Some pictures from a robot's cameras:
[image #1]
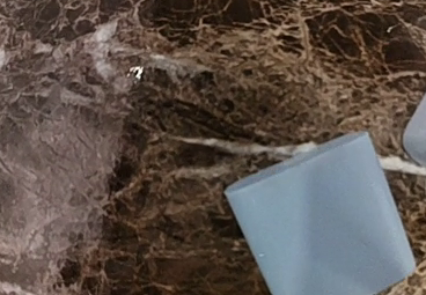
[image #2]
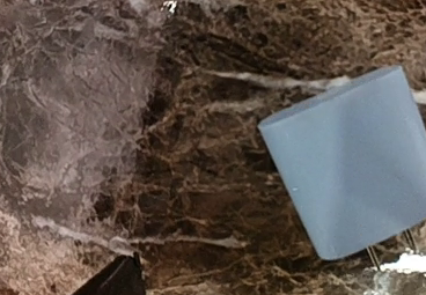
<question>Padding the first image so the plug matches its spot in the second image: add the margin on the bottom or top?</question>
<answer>Bottom</answer>
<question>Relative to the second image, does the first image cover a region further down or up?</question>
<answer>Up</answer>
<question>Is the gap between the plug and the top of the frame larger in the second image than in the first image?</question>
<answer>No</answer>
